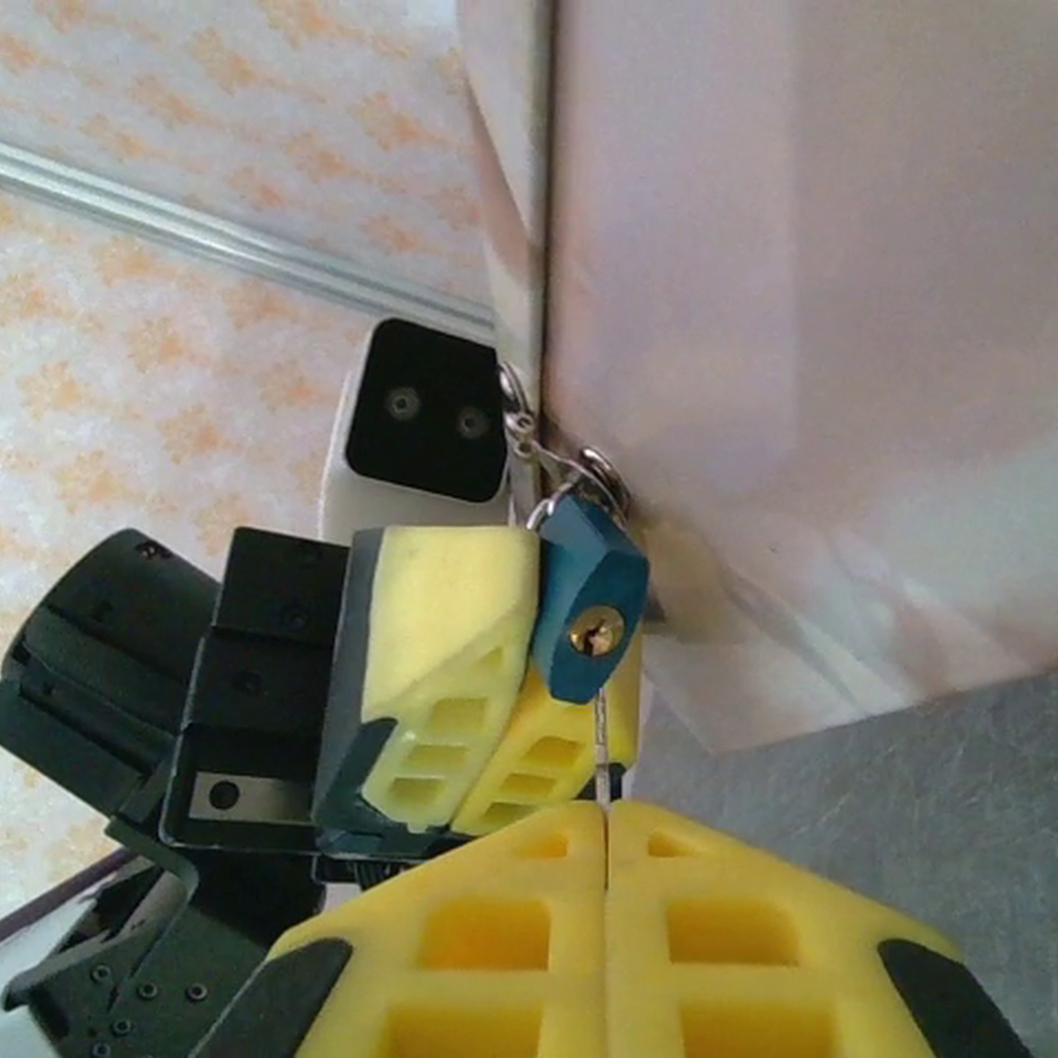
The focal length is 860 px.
<question>Report the longest visible dimension of the blue padlock located at 591,563. No need to be exact.</question>
<answer>Approximately 30 mm</answer>
